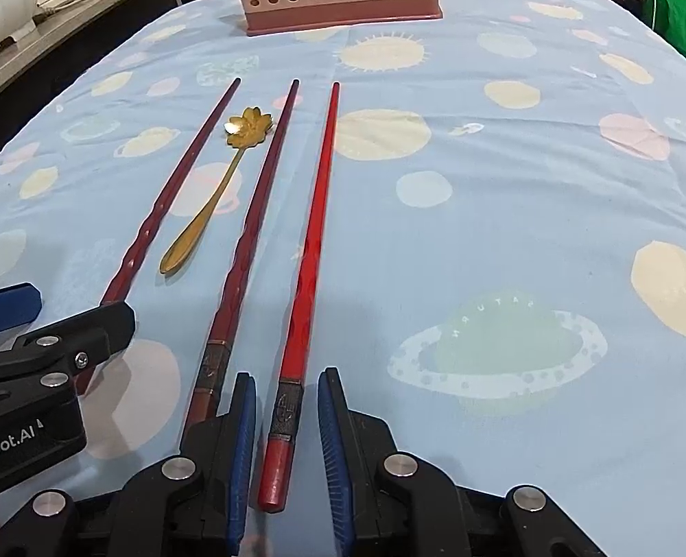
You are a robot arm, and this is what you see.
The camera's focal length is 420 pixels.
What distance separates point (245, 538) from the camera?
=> 10.1cm
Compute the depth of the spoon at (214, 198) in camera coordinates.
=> 19.5cm
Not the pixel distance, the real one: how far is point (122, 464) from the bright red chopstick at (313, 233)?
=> 11.2cm
